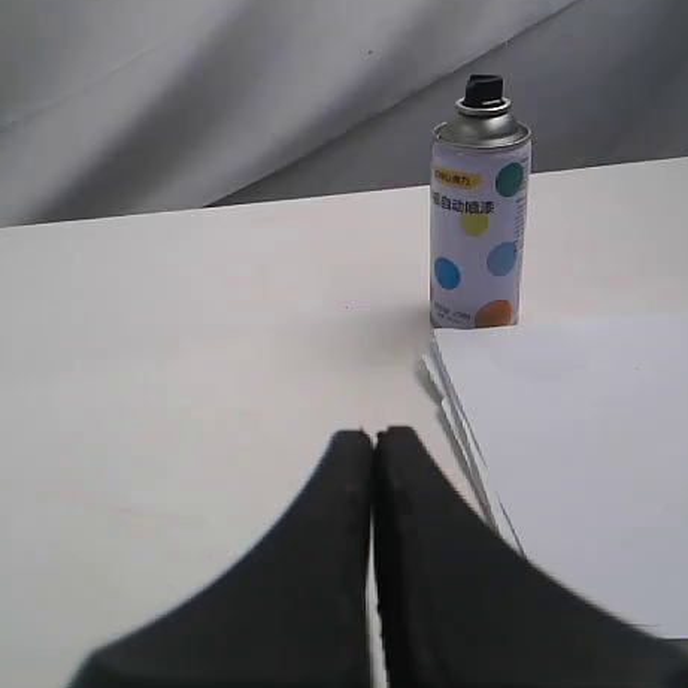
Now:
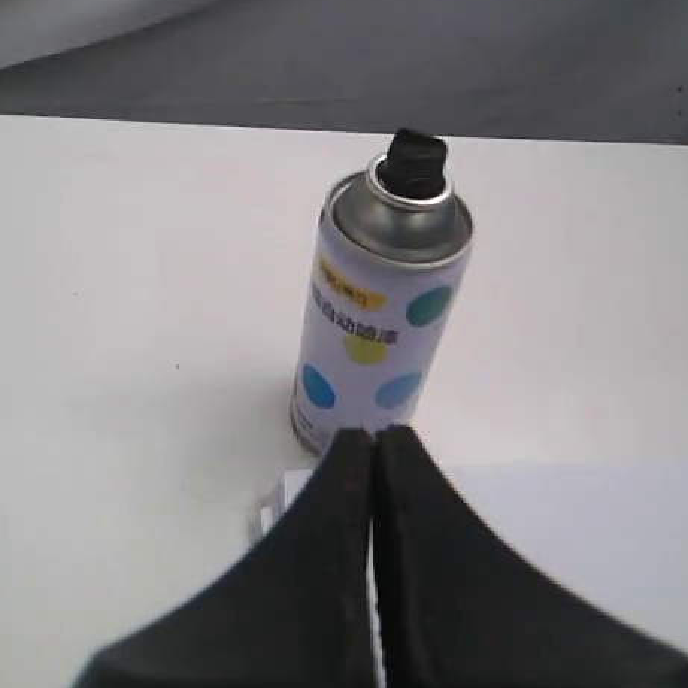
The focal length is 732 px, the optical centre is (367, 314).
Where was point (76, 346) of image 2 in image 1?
[276, 305]
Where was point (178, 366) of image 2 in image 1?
[346, 307]
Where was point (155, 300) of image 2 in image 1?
[322, 279]
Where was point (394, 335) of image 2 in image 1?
[491, 205]
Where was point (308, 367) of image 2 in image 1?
[438, 261]
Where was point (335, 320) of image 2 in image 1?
[450, 207]
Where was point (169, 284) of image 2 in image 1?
[329, 270]
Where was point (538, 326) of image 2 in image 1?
[607, 258]
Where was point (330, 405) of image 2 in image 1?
[457, 282]
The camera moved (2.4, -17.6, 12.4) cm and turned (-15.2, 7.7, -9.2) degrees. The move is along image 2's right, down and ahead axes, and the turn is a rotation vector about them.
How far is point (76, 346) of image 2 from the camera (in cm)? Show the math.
Same point in image 1: (276, 305)
Lens distortion: small
With the camera's turn undone = (276, 305) rotated by (15.2, -7.7, 9.2) degrees = (187, 79)
Parallax in y = 79 - 346 = -267 px
Pixels from centre = 79 - 314 = -235 px
Depth = (focal length * move down - pixels from centre * move ahead) / parallax = (732 * (-17.6) - (-235) * 12.4) / (-267) = (-12883.2 - (-2914)) / (-267) = -9969.2 / (-267) = 37.3 cm
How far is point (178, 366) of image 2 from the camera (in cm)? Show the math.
Same point in image 1: (346, 307)
Lens distortion: small
With the camera's turn undone = (346, 307) rotated by (15.2, -7.7, 9.2) degrees = (261, 95)
Parallax in y = 95 - 366 = -271 px
Pixels from centre = 95 - 314 = -219 px
Depth = (focal length * move down - pixels from centre * move ahead) / parallax = (732 * (-17.6) - (-219) * 12.4) / (-271) = (-12883.2 - (-2715.6)) / (-271) = -10167.6 / (-271) = 37.5 cm
